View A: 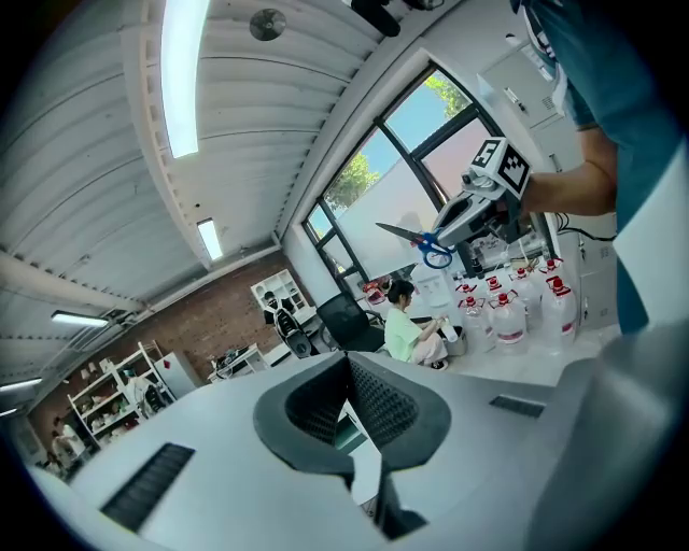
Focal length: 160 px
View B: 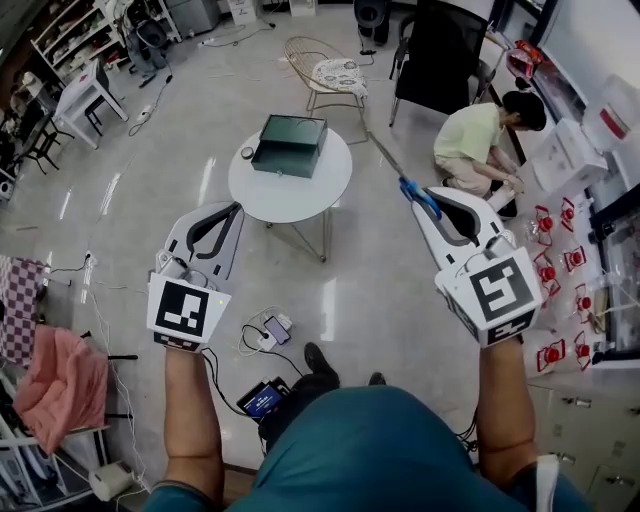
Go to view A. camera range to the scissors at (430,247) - 0.3 metres
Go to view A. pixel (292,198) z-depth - 3.2 metres
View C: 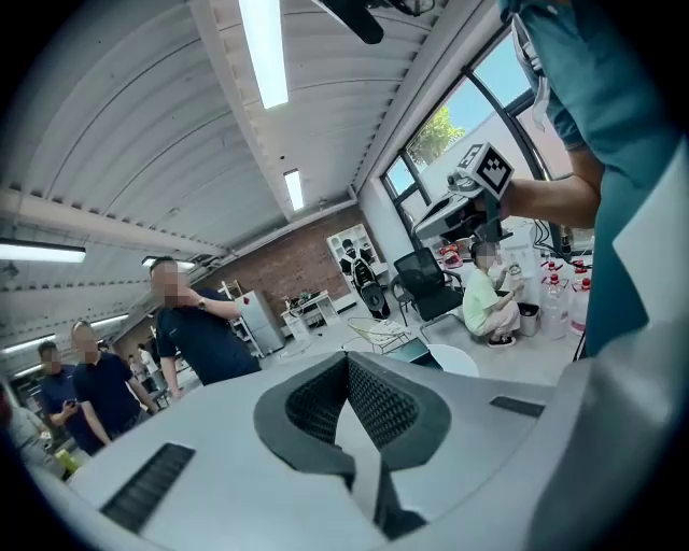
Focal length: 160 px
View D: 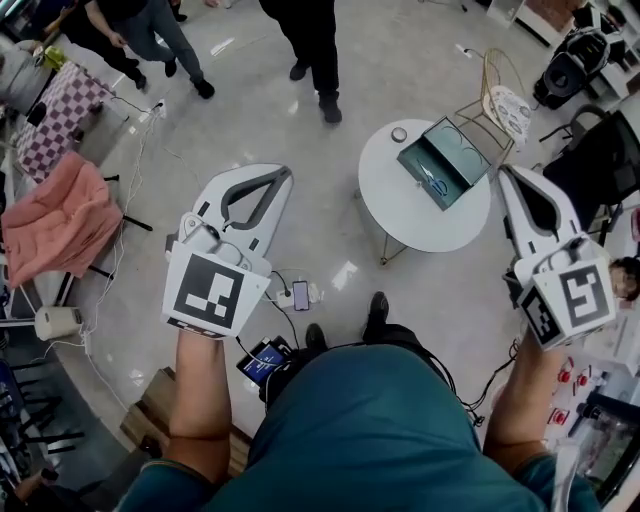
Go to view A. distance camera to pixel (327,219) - 3.6 metres
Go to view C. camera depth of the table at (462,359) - 0.6 metres
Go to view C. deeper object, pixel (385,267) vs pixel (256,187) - Pixel (385,267)
